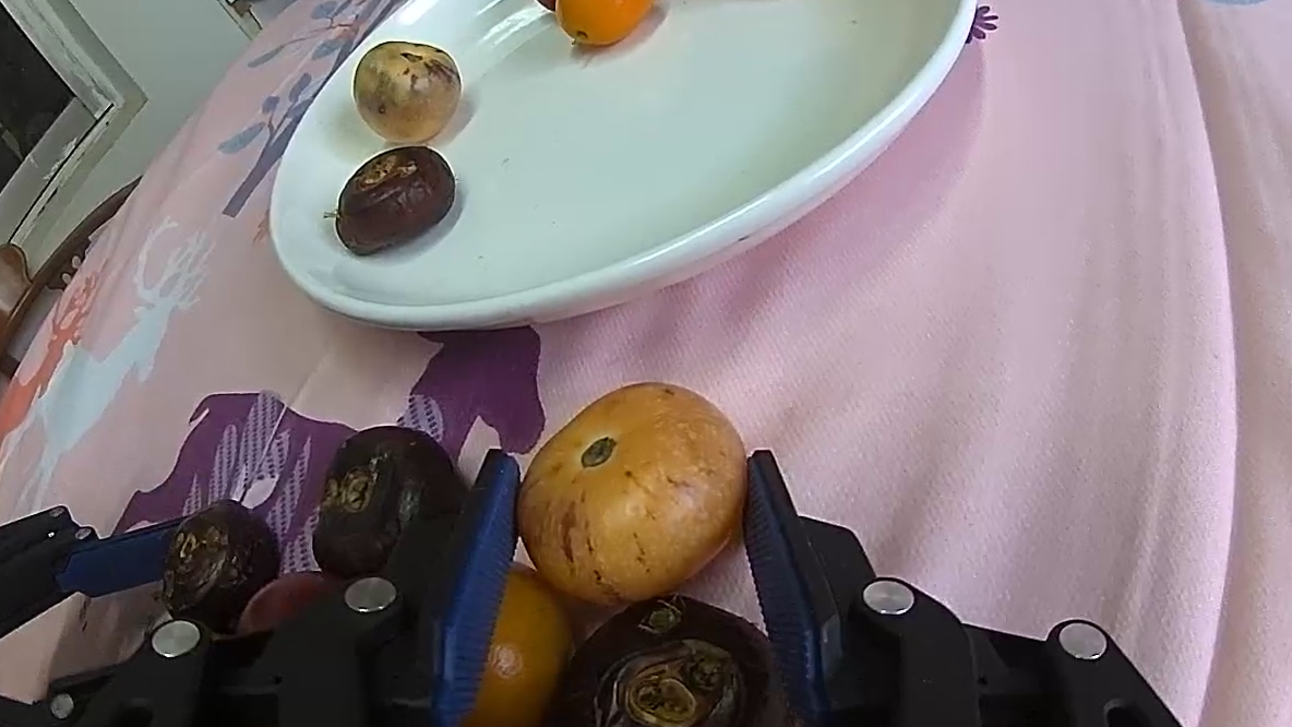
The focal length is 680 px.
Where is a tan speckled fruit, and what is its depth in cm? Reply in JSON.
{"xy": [635, 487], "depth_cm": 10.5}
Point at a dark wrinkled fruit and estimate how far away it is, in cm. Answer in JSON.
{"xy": [393, 215], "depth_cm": 19.6}
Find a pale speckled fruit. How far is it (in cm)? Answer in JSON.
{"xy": [407, 90], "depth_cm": 22.8}
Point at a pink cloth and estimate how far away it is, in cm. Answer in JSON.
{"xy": [1121, 264], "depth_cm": 12.2}
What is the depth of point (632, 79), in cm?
22.7
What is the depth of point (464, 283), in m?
0.189
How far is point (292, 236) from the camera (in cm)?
20.2
